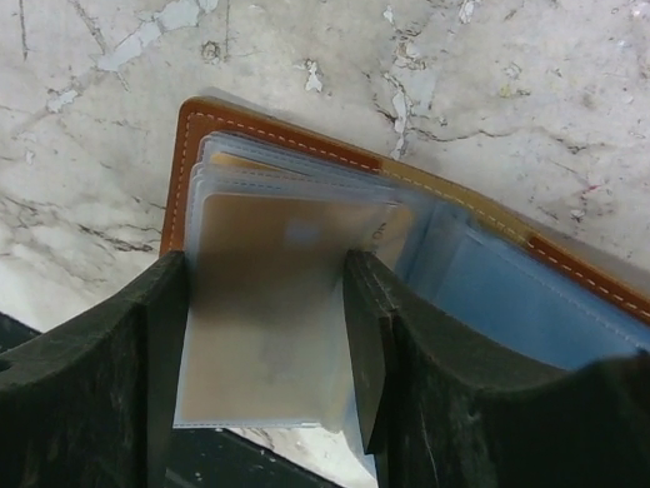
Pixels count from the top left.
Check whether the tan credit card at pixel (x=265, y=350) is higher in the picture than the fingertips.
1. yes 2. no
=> 2.
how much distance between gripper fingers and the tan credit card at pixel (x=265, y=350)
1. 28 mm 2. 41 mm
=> 1.
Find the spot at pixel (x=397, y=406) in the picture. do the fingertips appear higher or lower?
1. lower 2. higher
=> 2.
